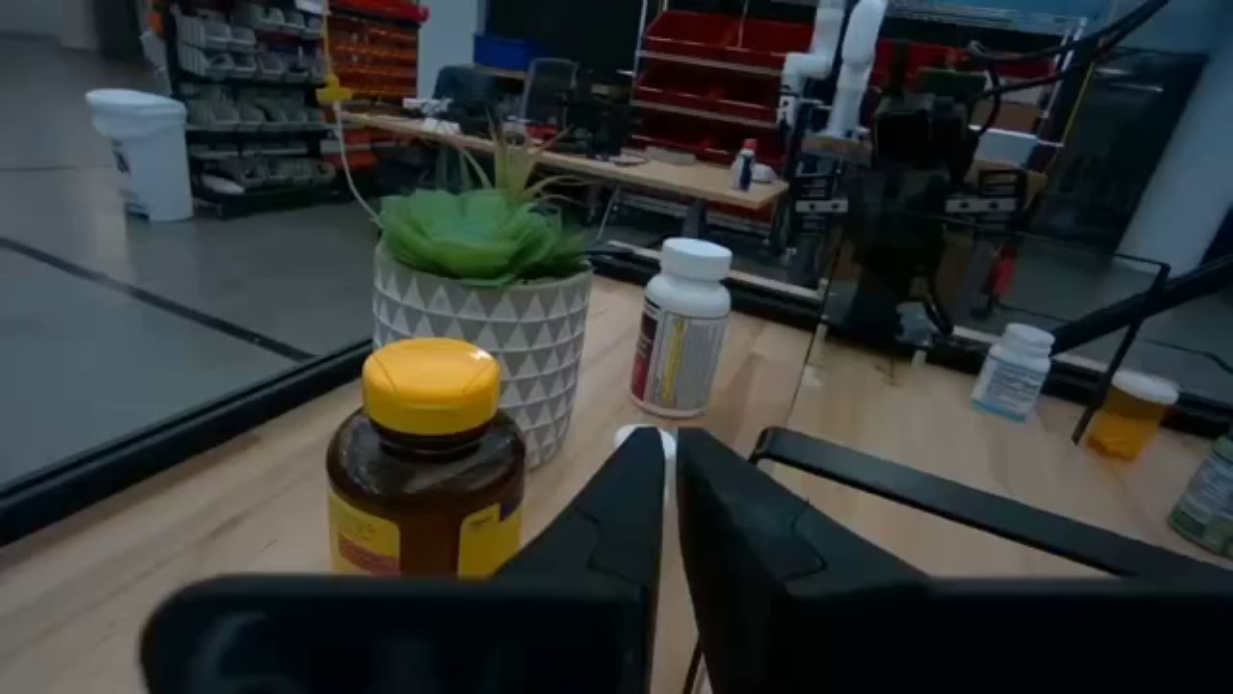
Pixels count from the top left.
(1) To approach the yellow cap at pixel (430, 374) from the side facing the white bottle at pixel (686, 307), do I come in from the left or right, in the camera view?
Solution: right
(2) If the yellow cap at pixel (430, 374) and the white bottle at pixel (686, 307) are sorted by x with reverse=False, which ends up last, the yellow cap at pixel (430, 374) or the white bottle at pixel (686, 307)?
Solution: the white bottle
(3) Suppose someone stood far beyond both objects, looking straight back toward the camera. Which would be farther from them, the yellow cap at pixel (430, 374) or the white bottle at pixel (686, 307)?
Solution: the yellow cap
